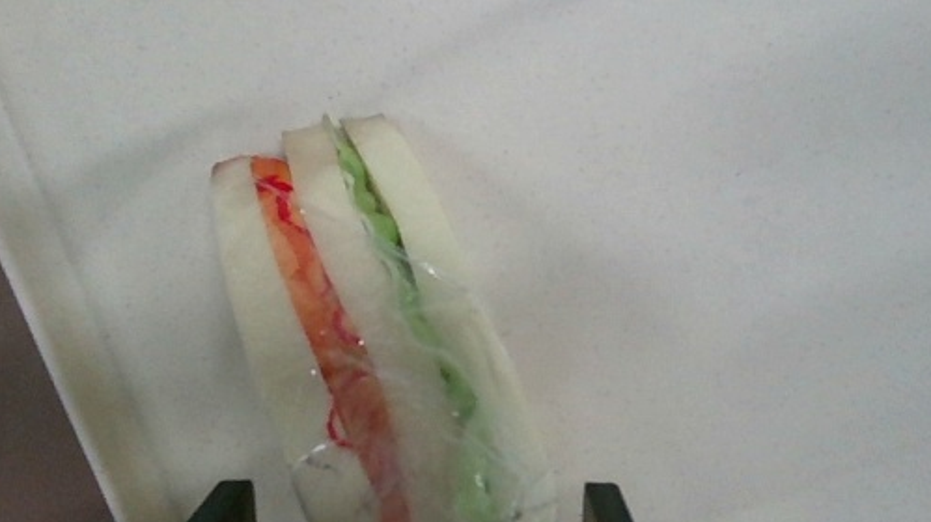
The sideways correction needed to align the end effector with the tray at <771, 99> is 91 mm right.
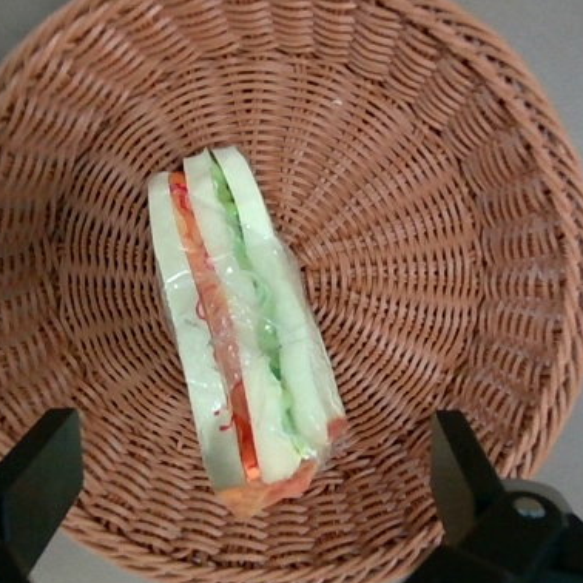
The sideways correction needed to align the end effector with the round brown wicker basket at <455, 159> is 86 mm right.
